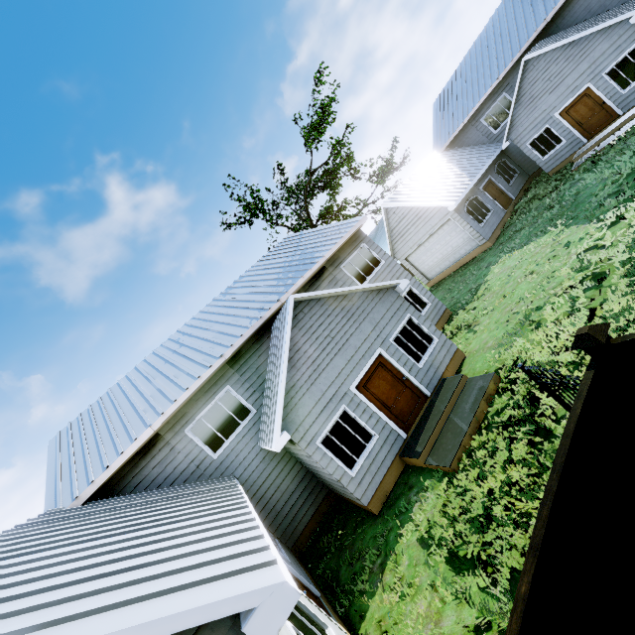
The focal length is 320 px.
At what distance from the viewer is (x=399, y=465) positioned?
913 cm

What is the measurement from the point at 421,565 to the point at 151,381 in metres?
10.9

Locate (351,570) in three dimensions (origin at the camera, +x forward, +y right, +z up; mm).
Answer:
(7844, 846, -6238)

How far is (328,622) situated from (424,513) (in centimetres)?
295

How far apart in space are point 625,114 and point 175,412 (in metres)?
23.7

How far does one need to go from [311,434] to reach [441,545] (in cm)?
379

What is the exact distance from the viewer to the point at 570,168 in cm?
1700

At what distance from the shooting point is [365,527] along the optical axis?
28.4ft

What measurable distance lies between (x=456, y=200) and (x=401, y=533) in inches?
664

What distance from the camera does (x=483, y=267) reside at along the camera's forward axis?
16.9 meters

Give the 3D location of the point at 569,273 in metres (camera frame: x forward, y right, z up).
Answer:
(9.82, 7.78, 1.37)

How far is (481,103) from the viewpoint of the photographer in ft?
67.5

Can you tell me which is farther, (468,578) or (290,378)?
(290,378)

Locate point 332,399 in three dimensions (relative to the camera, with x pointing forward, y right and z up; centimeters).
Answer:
(918, 44, -237)

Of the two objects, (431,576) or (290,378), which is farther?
(290,378)

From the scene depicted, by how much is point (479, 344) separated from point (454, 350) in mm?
863

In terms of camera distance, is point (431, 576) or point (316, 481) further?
point (316, 481)

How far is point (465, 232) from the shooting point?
19062mm

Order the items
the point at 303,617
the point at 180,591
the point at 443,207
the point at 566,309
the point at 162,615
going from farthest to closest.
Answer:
the point at 443,207 → the point at 566,309 → the point at 303,617 → the point at 180,591 → the point at 162,615

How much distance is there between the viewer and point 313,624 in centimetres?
496

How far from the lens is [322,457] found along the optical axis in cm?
856

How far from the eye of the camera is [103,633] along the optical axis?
2.54m

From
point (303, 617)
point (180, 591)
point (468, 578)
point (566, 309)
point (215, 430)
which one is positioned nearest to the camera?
point (180, 591)
